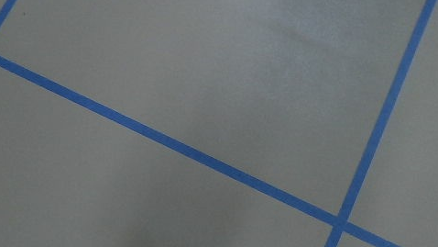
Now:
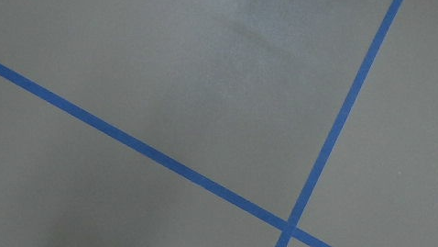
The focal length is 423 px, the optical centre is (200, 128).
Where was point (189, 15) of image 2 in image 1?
[223, 18]
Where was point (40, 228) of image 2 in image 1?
[96, 232]
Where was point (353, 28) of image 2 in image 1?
[393, 13]
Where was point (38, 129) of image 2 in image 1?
[88, 139]
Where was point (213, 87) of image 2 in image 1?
[252, 86]
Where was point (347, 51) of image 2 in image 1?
[389, 38]
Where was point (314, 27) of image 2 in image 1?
[352, 16]
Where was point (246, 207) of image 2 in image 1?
[293, 203]
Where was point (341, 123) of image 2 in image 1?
[388, 112]
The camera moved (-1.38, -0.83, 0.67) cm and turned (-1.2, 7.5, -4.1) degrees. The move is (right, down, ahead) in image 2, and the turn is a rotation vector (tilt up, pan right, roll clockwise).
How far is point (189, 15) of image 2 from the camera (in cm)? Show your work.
In image 1: (223, 18)
Lens distortion: small
Corrected for the turn = (223, 18) rotated by (1.2, -7.5, 4.1) degrees = (176, 8)
Shift in x = 176 − 189 = -13 px
Pixels from centre = 176 − 200 = -24 px
Depth = (focal length × move right − pixels from centre × move ahead) ÷ shift = (423 × (-1.38) − (-24) × 0.67) ÷ (-13) = (-583.74 − (-16.08)) ÷ (-13) = -567.66 ÷ (-13) = 43.7 cm
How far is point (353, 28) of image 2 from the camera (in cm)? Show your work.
In image 1: (393, 13)
Lens distortion: small
Corrected for the turn = (393, 13) rotated by (1.2, -7.5, 4.1) degrees = (338, 21)
Shift in x = 338 − 353 = -15 px
Pixels from centre = 338 − 200 = 138 px
Depth = (focal length × move right − pixels from centre × move ahead) ÷ shift = (423 × (-1.38) − 138 × 0.67) ÷ (-15) = (-583.74 − 92.46) ÷ (-15) = -676.2 ÷ (-15) = 45.1 cm
